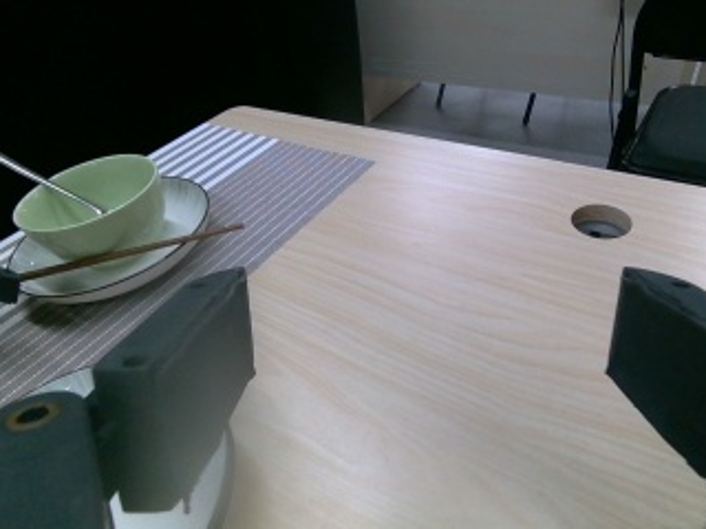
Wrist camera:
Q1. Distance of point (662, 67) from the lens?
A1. Maybe 128.5 centimeters.

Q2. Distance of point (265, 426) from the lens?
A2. Maybe 31.1 centimeters.

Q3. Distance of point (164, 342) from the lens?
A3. Maybe 7.1 centimeters.

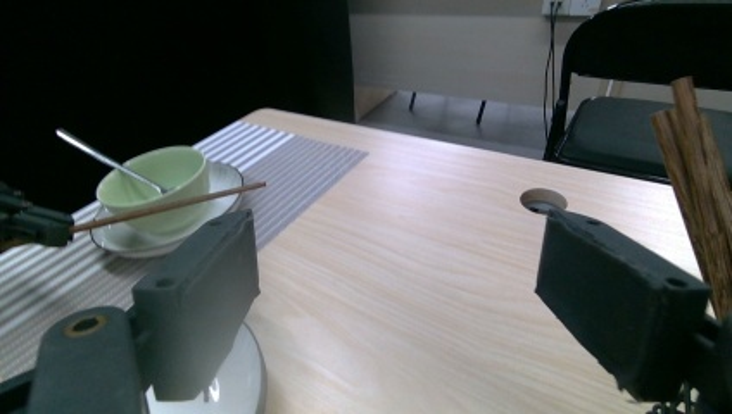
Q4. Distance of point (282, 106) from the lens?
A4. Maybe 186.5 centimeters.

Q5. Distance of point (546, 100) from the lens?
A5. Maybe 148.5 centimeters.

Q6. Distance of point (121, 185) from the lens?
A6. Maybe 45.5 centimeters.

